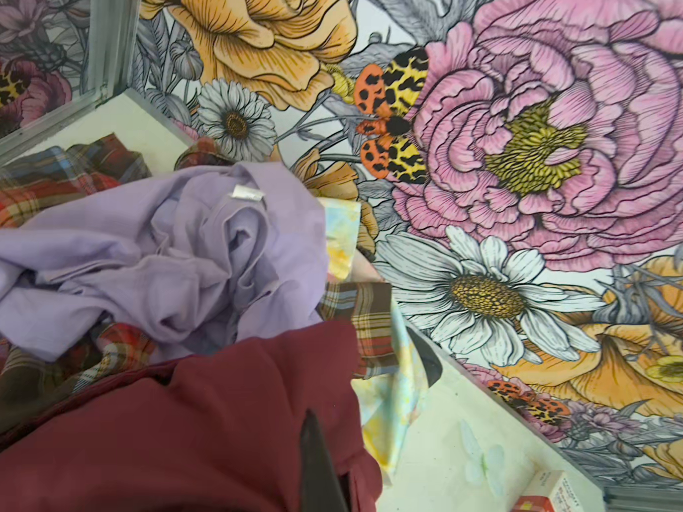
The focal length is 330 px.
1. For the spot at column 606, row 500 and the spot at column 365, row 410, which is farther from the camera?
The spot at column 606, row 500
2. Can you estimate how far the spot at column 473, row 382 is from the spot at column 365, row 410?
349 mm
3. If I'm looking through this camera, how far away is the spot at column 508, row 53?
340 mm
